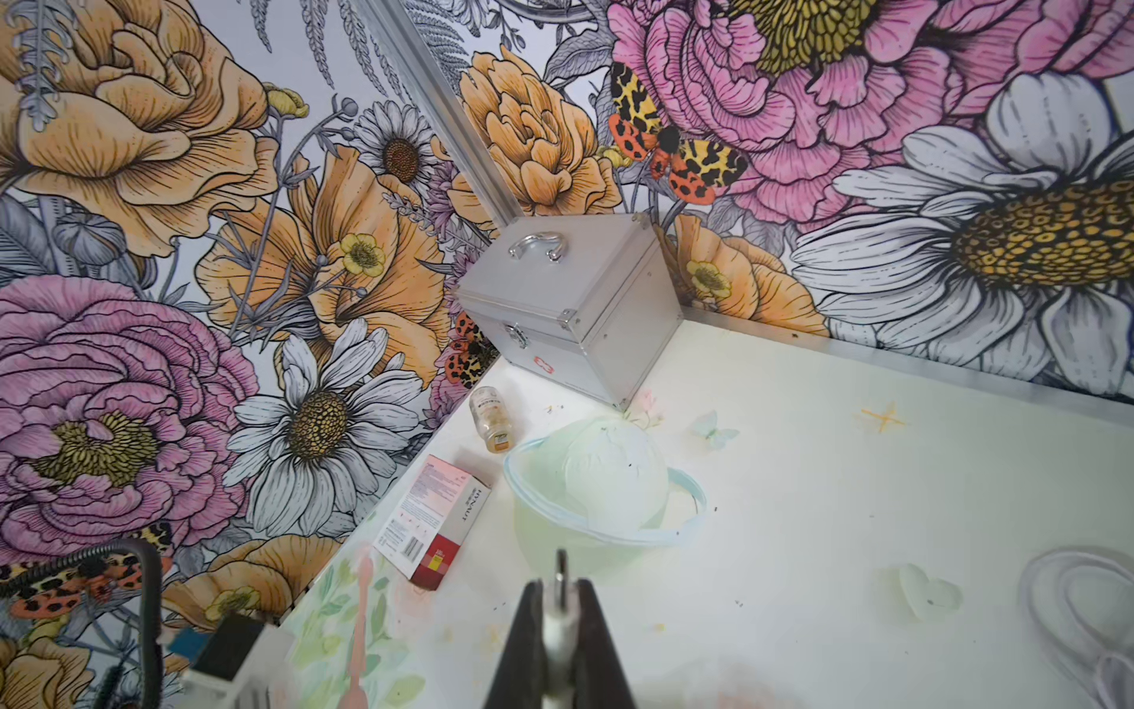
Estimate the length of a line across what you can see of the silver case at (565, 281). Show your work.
Physical size ≈ 27.2 cm
Edges: (498, 239), (665, 344)
Apparent size = √((665 - 498)² + (344 - 239)²) = 197 px
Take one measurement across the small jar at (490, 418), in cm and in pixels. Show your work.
Physical size ≈ 9.6 cm
Edges: (480, 387), (502, 452)
Apparent size = √((502 - 480)² + (452 - 387)²) = 69 px
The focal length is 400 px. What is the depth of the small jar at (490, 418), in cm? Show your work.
Depth = focal length · physical size / apparent size = 400 · 9.6 / 69 = 55.7 cm
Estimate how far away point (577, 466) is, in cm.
49.2
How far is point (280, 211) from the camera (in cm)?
51.3
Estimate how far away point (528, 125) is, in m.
0.510
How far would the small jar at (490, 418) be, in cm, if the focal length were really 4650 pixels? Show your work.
Depth = focal length · physical size / apparent size = 4650 · 9.6 / 69 = 647.0 cm
